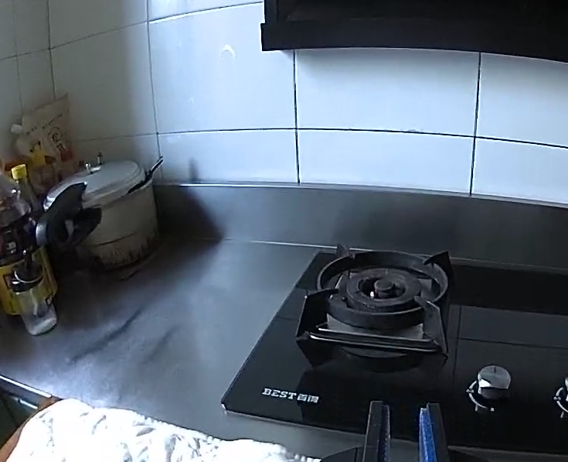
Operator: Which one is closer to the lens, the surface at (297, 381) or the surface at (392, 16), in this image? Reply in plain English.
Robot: Looking at the surface at (297, 381) and the surface at (392, 16), the camera sits closer to the surface at (297, 381).
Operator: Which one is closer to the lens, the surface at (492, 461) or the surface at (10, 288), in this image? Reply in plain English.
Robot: Looking at the surface at (492, 461) and the surface at (10, 288), the camera sits closer to the surface at (492, 461).
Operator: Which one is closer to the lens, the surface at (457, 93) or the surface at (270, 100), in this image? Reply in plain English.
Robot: Looking at the surface at (457, 93) and the surface at (270, 100), the camera sits closer to the surface at (457, 93).
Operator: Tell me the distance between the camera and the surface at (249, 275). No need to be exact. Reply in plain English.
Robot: The image puts the surface at (249, 275) at a depth of 86 centimetres.
